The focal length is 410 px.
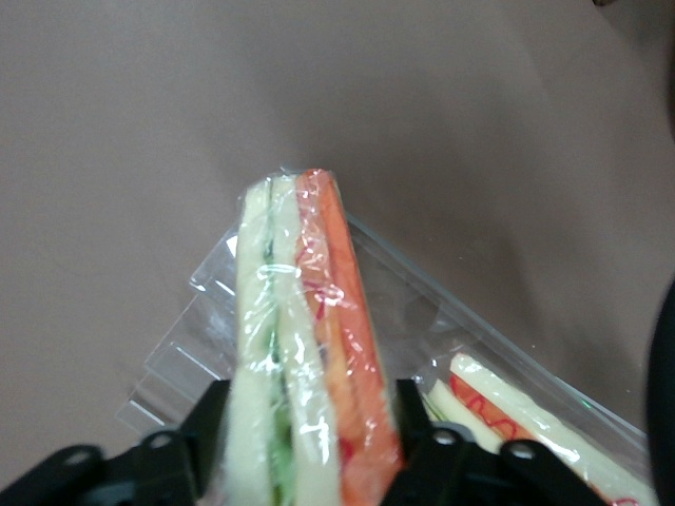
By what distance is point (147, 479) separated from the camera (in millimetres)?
86

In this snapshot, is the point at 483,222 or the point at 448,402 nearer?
the point at 448,402

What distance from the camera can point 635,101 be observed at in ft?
1.166

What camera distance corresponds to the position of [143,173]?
342 millimetres

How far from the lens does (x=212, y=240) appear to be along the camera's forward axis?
0.349 metres

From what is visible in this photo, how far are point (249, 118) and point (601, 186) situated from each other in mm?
316

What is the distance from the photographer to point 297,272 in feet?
0.508

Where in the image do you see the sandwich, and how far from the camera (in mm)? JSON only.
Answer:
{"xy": [306, 358], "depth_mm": 131}

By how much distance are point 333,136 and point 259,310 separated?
0.233m

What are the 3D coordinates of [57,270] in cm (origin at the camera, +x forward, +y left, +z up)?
(34.5, 24.4, -1.4)

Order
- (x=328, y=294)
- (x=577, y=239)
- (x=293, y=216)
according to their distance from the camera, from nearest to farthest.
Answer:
1. (x=328, y=294)
2. (x=293, y=216)
3. (x=577, y=239)

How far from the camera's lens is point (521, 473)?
3.50 inches

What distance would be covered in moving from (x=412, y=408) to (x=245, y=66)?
1.030 ft

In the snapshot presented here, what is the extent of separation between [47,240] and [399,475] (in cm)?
37.3

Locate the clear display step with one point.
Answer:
(180, 358)

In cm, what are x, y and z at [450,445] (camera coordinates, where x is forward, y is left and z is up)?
(10.0, -2.7, -4.8)

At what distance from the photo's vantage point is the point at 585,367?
0.374 m

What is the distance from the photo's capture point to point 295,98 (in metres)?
0.342

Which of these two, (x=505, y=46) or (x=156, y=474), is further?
(x=505, y=46)
